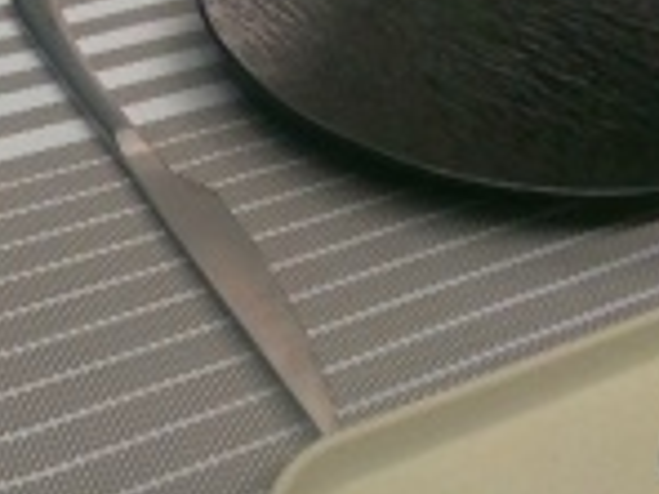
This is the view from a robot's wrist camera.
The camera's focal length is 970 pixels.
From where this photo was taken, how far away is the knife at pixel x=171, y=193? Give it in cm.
29.2 cm
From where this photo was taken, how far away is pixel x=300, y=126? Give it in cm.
32.1 cm
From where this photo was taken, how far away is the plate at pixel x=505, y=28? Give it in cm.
38.0 cm
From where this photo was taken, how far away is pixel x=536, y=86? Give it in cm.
35.4 cm
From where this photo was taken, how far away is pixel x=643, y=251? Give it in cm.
31.4 cm
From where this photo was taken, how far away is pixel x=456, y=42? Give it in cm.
36.9 cm
